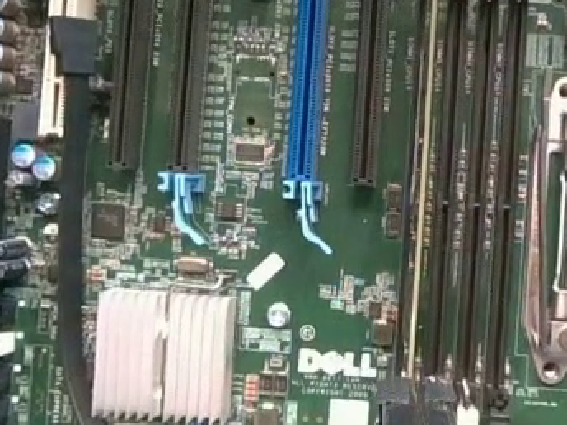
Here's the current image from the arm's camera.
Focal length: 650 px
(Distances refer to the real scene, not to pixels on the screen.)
(1) Distance between the point at (454, 139) and the point at (322, 102) please
Solution: That's roughly 1.8 inches.
(2) Can you tell if the point at (322, 102) is more than 20 inches away from the camera? (yes/no)
Solution: no
(3) Find the depth of the point at (454, 139).
Solution: I'd estimate 8.4 inches.
